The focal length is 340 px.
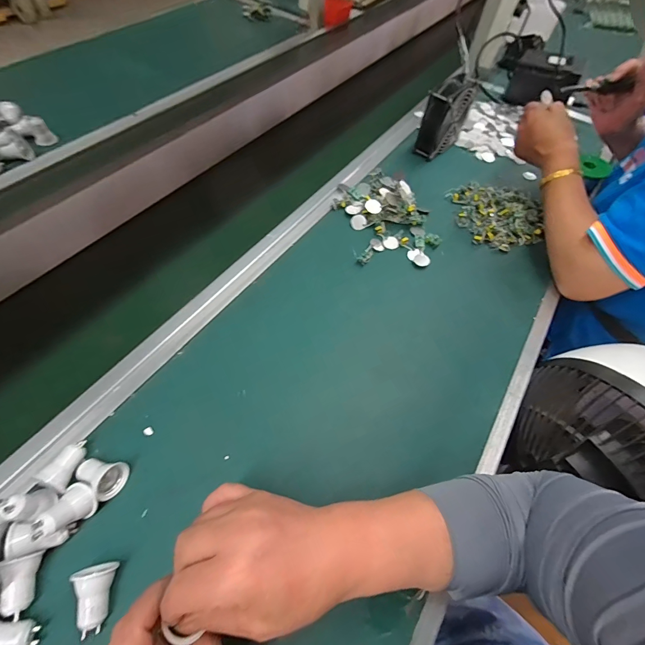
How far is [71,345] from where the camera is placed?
43.2 cm

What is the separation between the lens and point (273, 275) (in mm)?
498

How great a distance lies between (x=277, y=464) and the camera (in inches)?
14.46

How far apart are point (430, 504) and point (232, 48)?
50.78 inches

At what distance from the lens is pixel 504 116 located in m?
0.80

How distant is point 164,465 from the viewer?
0.36 meters

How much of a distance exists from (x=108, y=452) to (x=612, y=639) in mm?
417

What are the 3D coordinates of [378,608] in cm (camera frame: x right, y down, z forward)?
(5.0, 25.7, 30.7)

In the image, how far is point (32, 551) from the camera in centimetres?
29.7

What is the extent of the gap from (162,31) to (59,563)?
1222 millimetres

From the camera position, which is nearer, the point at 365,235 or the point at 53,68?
the point at 365,235

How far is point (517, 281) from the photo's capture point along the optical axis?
1.767 ft

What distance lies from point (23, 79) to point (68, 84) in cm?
9.2

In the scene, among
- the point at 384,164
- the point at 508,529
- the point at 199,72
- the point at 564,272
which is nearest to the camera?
the point at 508,529

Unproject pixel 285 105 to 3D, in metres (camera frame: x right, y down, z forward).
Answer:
(-0.080, -0.472, 0.743)

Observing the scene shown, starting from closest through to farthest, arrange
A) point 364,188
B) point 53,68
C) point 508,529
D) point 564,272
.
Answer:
point 508,529 < point 564,272 < point 364,188 < point 53,68

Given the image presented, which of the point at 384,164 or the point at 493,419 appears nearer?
the point at 493,419

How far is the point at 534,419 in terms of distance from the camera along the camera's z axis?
396mm

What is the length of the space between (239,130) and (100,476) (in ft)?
2.00

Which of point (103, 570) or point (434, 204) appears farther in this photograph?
point (434, 204)

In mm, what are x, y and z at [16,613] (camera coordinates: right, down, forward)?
(-253, 240, 282)

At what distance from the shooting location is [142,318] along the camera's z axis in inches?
18.70

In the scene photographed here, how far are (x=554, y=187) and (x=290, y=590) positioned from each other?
2.014 feet
